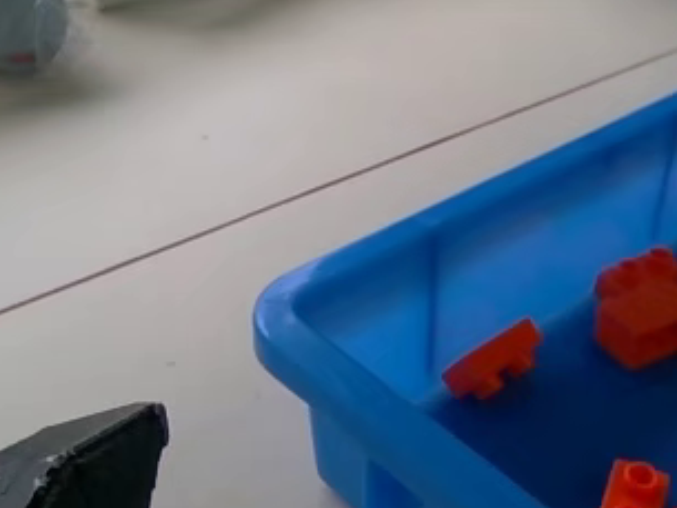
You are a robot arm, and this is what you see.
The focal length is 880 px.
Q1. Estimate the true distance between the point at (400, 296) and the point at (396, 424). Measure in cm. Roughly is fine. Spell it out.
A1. six centimetres

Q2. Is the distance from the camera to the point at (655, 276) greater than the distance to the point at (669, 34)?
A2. no

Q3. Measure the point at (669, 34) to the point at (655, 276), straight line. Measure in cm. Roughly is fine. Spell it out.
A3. twenty-six centimetres

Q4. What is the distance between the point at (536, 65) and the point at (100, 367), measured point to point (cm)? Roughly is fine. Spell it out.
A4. twenty-nine centimetres

